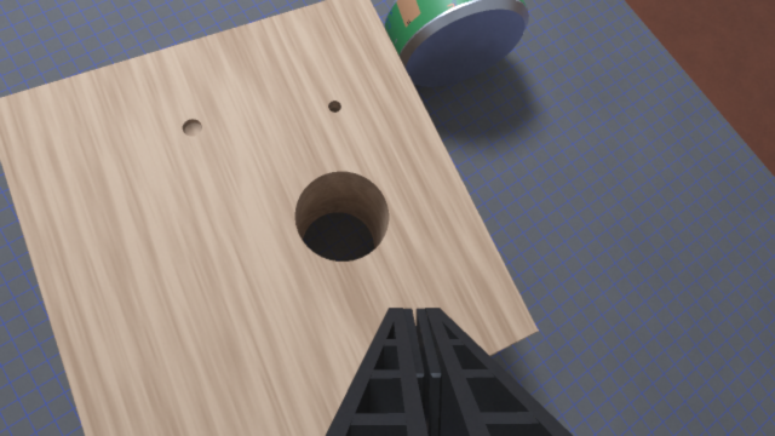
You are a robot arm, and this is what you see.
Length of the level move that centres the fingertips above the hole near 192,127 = 0.13 m
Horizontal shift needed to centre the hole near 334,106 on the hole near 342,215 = 0.06 m
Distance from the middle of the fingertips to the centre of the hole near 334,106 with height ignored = 0.12 m
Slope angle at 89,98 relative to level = 0°
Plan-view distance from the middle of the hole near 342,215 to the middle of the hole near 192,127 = 0.08 m
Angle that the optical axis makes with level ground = 73°
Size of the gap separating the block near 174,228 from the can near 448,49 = 0.01 m
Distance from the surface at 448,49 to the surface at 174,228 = 0.18 m
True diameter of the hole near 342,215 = 0.04 m
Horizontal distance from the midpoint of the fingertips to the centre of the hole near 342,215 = 0.06 m
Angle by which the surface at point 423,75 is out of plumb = 0°
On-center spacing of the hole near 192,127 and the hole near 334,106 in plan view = 0.07 m
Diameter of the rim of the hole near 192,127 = 0.01 m
